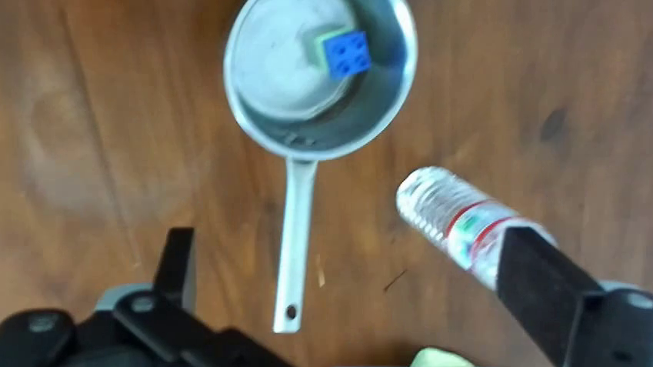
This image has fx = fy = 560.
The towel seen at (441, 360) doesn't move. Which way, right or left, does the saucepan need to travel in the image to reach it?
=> right
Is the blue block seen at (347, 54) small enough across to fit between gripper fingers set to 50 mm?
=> Yes
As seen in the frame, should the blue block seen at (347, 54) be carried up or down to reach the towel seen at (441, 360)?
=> down
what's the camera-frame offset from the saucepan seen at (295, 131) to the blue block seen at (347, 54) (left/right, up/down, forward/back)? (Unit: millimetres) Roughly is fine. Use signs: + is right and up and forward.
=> (43, 66, -17)
